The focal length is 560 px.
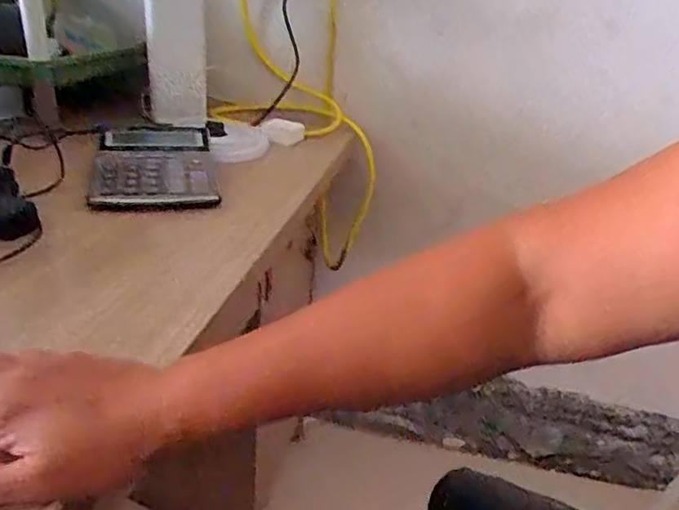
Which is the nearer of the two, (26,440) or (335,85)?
(26,440)

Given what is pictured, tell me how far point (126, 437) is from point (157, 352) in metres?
0.117

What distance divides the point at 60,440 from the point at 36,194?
42.0 cm

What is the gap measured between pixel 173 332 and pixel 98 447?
0.140m

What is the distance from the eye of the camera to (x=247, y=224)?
0.933 m

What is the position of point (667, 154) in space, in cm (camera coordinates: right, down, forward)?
(16.8, -5.1, 28.5)

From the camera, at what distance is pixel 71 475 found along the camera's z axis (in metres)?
0.285

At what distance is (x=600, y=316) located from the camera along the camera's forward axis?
290mm

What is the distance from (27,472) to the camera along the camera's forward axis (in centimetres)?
28.0

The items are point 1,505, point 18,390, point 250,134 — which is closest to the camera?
point 1,505

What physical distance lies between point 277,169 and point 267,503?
64.9cm

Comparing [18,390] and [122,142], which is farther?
[122,142]

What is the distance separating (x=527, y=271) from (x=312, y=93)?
76.6 centimetres

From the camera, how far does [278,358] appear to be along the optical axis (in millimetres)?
313

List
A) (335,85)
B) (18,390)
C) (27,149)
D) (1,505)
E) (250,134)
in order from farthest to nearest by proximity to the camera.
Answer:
1. (335,85)
2. (250,134)
3. (27,149)
4. (18,390)
5. (1,505)

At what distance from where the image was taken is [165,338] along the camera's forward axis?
1.364 feet

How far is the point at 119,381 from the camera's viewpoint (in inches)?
12.82

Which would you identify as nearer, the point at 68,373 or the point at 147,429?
the point at 147,429

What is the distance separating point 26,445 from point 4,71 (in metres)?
0.775

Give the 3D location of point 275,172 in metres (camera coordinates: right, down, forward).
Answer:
(-0.100, -0.130, 0.875)

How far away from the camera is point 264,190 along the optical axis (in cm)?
89.3

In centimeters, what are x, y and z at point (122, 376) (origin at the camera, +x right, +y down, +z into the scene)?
(-12.8, 7.1, 33.0)

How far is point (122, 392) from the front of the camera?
0.317 m
